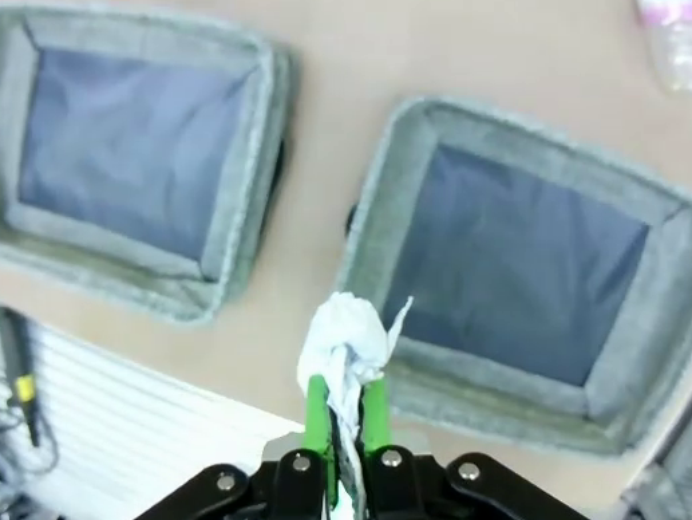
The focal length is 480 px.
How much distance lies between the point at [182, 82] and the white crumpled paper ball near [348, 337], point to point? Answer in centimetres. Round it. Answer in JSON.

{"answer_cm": 32}

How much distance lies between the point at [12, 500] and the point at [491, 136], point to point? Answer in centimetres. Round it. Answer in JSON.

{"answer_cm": 105}

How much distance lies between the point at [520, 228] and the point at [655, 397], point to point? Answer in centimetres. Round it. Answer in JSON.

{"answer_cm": 18}

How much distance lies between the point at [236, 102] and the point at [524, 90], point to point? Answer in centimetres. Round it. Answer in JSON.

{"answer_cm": 23}

